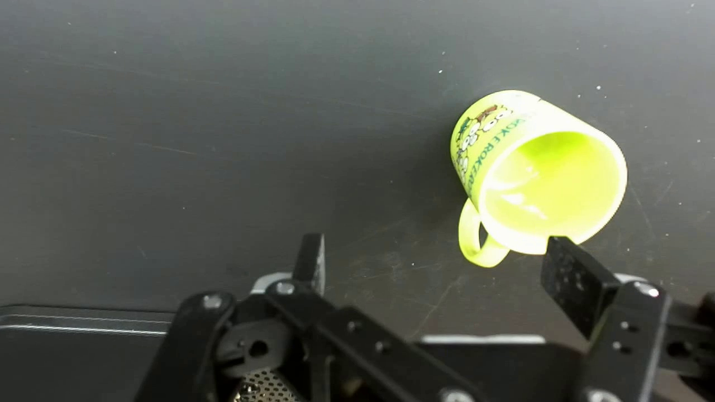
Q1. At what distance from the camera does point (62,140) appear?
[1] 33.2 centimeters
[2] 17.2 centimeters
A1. 1

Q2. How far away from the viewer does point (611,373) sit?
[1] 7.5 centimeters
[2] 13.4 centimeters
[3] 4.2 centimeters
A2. 1

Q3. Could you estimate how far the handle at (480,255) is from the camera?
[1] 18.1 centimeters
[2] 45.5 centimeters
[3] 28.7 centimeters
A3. 3

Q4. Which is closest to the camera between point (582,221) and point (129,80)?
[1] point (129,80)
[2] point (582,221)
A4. 2

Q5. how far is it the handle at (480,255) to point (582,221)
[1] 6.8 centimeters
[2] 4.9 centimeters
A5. 1

